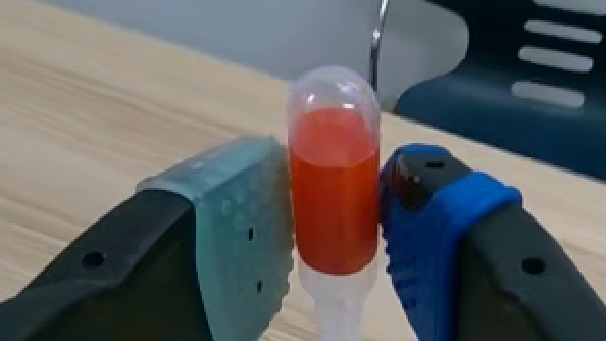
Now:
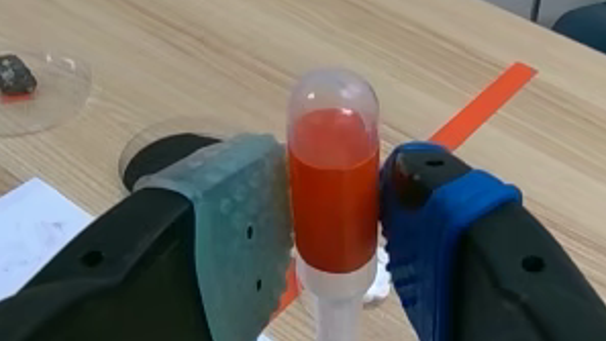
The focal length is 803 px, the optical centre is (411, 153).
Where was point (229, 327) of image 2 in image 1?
on the gripper
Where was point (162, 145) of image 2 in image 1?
out of view
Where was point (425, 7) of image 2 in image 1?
[214, 96]
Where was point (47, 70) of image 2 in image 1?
out of view
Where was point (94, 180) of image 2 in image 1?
out of view
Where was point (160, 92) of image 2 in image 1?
out of view
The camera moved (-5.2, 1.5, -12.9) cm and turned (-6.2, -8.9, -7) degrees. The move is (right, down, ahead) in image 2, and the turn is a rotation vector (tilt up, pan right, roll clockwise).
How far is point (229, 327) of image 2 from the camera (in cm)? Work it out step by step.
Match in image 1: it moves with the camera, so can't triangulate
Depth by eye ≈ 11.2 cm
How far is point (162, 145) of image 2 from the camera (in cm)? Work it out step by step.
Match in image 1: out of view, so can't triangulate
Depth by eye ≈ 51.9 cm
